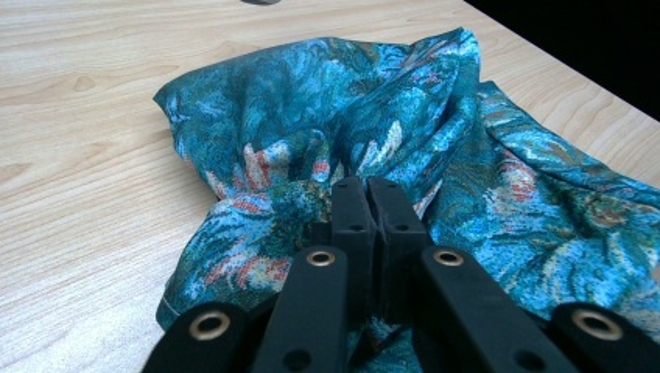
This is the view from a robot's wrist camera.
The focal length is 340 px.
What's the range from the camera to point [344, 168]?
12.3 cm, roughly.
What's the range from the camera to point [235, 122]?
13.9 cm, roughly.
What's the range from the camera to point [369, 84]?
16.7 cm, roughly.
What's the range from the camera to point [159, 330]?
13.4 cm, roughly.
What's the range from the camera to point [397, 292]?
7.9 cm, roughly.
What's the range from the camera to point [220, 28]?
27.7 cm, roughly.
